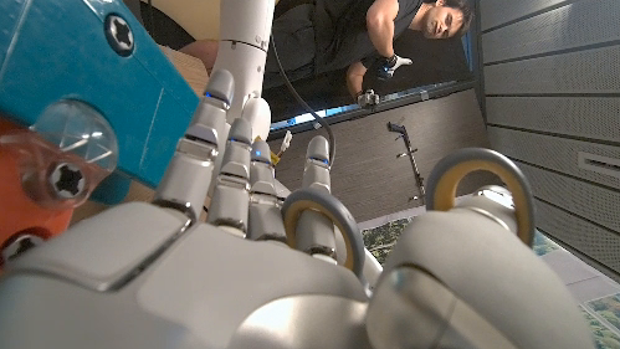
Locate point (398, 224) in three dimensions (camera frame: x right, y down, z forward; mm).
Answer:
(343, 178, 1058)

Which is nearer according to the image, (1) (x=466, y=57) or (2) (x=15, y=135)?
(2) (x=15, y=135)

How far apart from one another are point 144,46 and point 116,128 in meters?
0.062

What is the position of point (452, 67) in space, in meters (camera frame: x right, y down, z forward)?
(1.029, -0.709, 1.957)

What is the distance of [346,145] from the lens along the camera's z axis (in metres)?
1.993

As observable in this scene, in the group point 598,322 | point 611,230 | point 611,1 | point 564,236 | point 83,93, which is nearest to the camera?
point 83,93

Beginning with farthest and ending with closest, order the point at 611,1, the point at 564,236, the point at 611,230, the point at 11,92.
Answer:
the point at 564,236
the point at 611,230
the point at 611,1
the point at 11,92

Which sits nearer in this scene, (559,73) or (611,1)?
(611,1)

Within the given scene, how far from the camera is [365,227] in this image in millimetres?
1102

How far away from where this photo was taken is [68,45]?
5.88 inches

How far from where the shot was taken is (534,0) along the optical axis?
1.437 m

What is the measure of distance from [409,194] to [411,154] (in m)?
0.265

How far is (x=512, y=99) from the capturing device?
5.644 ft

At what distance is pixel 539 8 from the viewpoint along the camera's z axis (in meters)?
1.417

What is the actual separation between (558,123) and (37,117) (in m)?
1.961

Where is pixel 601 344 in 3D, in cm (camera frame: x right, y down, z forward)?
(50.6, 27.2, 46.1)

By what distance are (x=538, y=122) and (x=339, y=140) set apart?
1.189 m

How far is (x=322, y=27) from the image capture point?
1.230 meters

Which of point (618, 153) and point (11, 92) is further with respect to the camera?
point (618, 153)

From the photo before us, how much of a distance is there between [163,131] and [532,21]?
6.481 ft

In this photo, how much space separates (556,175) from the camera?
150.8 centimetres

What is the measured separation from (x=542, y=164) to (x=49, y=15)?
6.842 feet

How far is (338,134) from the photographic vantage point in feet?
6.565
